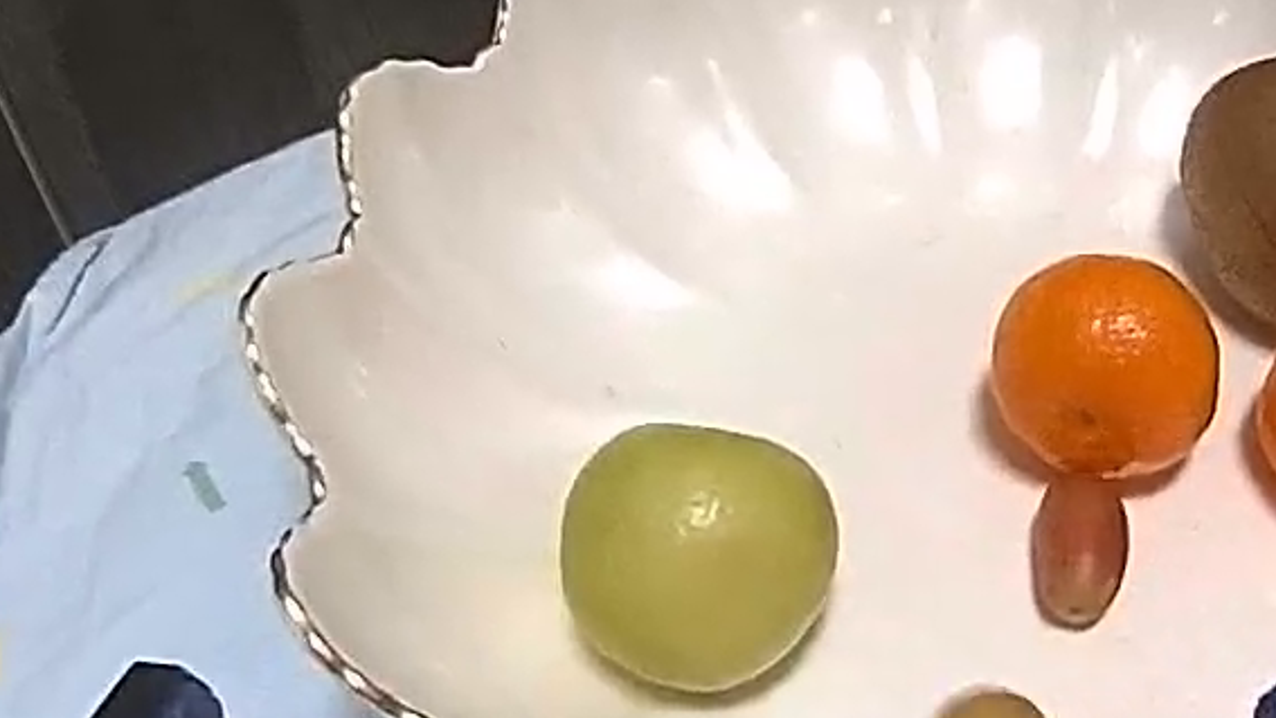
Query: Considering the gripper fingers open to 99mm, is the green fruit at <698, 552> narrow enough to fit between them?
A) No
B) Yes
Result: B
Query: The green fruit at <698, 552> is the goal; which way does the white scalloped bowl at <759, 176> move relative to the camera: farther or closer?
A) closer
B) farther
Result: A
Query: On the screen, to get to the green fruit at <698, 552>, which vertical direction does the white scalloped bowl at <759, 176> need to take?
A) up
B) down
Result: B
